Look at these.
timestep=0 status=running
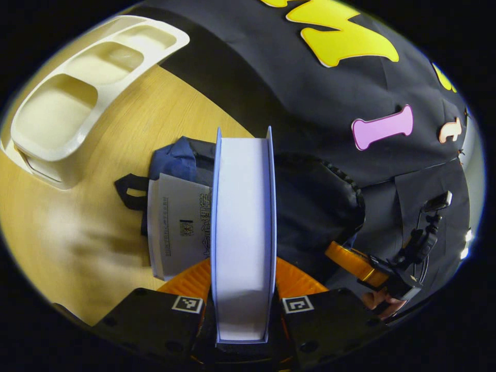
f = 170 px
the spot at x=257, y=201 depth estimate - 11.3 centimetres.
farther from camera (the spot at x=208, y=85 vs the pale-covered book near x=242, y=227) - The spot at x=208, y=85.
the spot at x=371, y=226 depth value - 52.9 centimetres.
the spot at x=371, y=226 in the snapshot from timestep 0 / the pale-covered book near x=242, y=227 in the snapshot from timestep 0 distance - 69.3 centimetres.
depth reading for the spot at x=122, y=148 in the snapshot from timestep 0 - 21.1 centimetres.
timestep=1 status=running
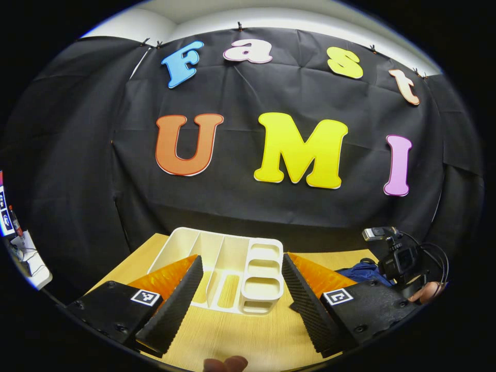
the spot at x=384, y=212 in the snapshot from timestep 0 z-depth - 47.9 centimetres.
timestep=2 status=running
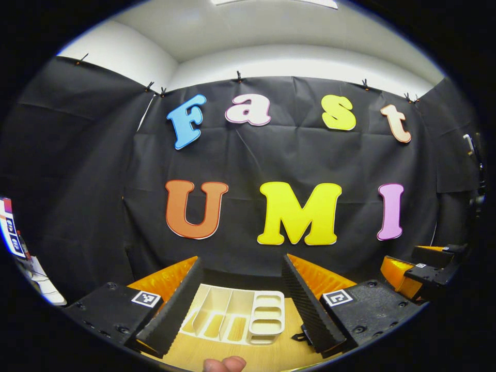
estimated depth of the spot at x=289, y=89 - 68.9 centimetres.
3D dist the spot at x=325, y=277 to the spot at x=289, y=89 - 89.1 centimetres.
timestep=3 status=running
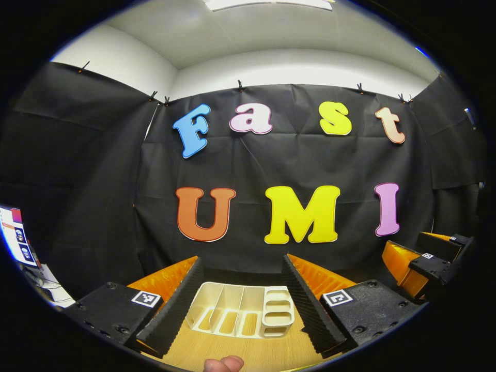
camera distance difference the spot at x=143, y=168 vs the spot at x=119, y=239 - 15.6 centimetres.
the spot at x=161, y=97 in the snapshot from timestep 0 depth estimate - 28.5 centimetres.
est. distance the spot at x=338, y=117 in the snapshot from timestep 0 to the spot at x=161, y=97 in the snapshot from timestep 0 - 47.2 centimetres.
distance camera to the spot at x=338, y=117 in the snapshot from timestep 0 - 38.6 centimetres.
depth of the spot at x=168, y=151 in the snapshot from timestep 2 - 71.6 centimetres.
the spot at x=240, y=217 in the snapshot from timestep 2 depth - 62.0 centimetres.
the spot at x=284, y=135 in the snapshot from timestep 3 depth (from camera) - 72.7 centimetres.
